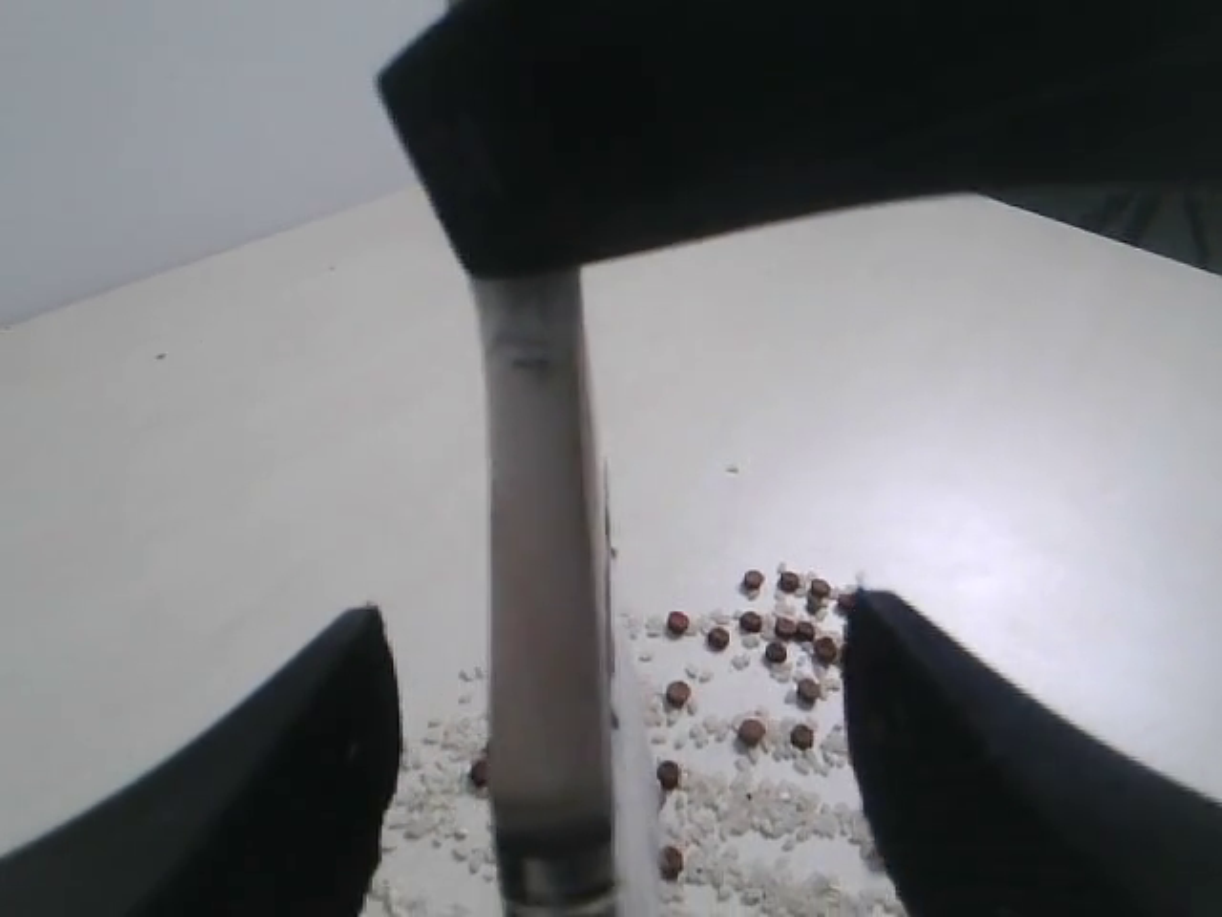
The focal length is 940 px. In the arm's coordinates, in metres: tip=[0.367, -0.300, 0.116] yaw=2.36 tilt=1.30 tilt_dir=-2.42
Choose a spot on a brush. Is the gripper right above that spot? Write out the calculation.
Brush: pixel (543, 574)
Where the gripper would land: below the image
Offset right in the image ~ -0.015 m
Offset up in the image ~ -0.016 m, after correcting for the viewing angle (in raw pixels, the point is above the landing spot)
Image right, in the arm's axes = (cos(yaw), sin(yaw)) = (cos(2.36), sin(2.36)) = (-0.710, 0.704)
Image up, in the arm's axes = (-sin(yaw), cos(yaw)) = (-0.704, -0.710)
Move = offset right * image right + offset up * image up = -0.015 * (-0.710, 0.704) + (-0.016) * (-0.704, -0.710) = (0.022, 0.001) m
New position = tip + move = (0.367, -0.300) + (0.022, 0.001) = (0.389, -0.299) m
Distance to move = sqrt(0.022**2 + 0.001**2) = 0.022 m
Lined up (within 0.02 m)? 0.022 >= 0.02, so no
